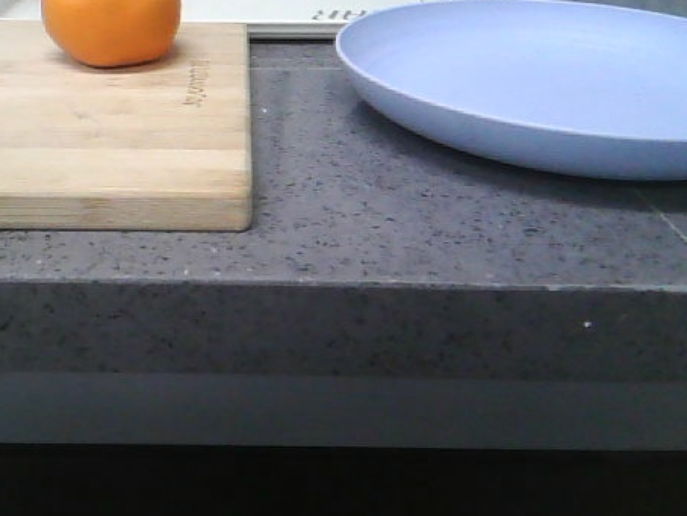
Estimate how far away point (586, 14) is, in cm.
45.9
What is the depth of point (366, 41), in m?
0.429
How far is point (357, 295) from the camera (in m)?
0.246
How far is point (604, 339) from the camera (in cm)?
25.0
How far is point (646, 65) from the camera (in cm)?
42.7
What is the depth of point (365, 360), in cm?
25.6
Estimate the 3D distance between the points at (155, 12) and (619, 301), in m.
0.244
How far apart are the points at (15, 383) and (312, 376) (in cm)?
11.4
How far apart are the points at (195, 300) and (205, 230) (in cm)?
3.1
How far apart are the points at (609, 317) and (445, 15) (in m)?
0.262
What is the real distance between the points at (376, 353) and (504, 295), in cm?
4.7
